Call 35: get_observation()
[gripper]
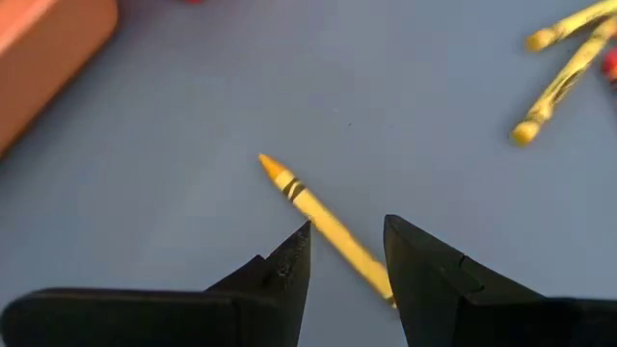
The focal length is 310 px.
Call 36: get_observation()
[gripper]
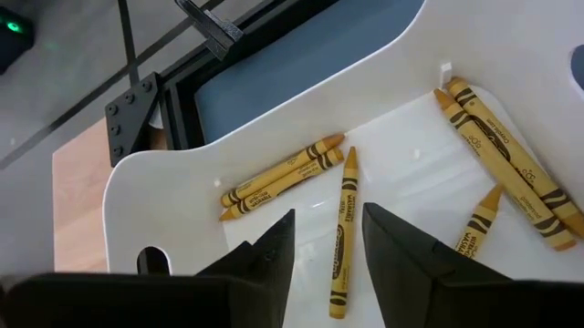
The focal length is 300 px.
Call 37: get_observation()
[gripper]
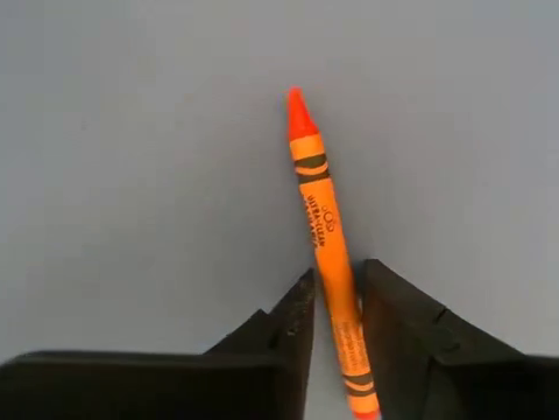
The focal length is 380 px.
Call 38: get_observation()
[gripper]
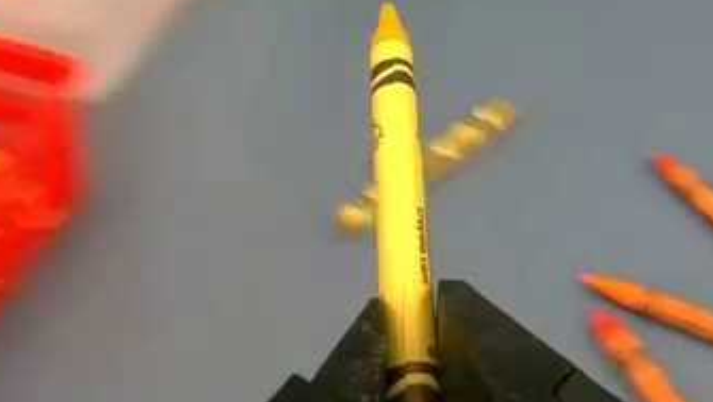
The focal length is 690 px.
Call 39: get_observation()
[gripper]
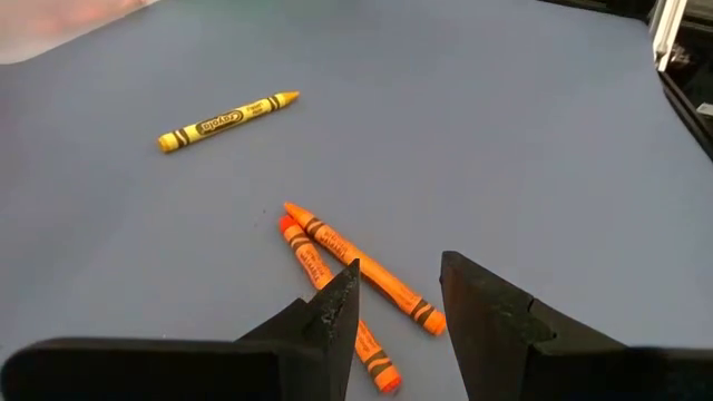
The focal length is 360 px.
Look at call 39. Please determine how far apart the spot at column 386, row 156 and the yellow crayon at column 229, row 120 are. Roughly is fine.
9 cm.
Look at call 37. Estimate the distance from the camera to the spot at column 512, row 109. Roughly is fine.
11 cm.
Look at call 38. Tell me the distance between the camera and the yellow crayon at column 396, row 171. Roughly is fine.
11 cm.
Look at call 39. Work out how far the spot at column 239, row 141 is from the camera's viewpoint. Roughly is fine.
21 cm.
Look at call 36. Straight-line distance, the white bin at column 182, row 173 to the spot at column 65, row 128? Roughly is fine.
219 cm.
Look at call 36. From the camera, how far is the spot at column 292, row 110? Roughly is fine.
14 cm.
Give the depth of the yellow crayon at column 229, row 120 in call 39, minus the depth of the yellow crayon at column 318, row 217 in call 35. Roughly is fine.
7 cm.
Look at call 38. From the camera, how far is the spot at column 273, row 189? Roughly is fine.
26 cm.
